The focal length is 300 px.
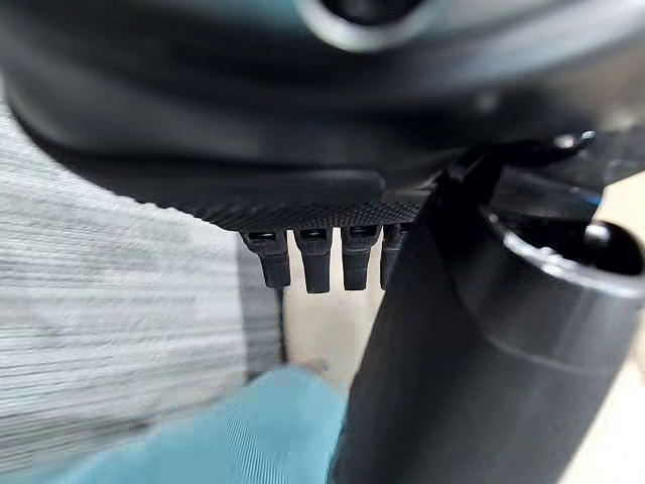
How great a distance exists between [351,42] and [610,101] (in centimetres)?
4.1

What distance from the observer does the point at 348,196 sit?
69 mm

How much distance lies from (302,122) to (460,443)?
2.49 inches

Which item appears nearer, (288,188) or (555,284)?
(555,284)

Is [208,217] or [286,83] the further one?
[208,217]

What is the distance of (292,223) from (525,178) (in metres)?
0.060

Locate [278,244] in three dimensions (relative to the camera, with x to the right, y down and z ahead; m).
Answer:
(-0.025, -0.004, 0.134)

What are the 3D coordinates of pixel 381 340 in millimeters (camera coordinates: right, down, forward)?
(10, 20, 71)

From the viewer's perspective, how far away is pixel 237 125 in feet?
0.169

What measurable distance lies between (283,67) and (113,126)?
0.029m

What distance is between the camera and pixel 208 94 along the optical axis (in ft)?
0.155

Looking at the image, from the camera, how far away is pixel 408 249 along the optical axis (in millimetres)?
63

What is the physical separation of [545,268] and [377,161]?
0.109 ft

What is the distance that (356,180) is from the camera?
64 mm

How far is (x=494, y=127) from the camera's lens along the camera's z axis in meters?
0.049

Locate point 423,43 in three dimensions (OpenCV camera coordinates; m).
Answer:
(0.012, -0.028, 0.041)

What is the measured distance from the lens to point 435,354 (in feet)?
0.179

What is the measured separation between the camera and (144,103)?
0.154 ft

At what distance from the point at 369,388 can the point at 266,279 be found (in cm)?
10.6

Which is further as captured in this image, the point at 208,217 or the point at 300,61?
the point at 208,217

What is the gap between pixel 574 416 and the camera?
0.051 metres
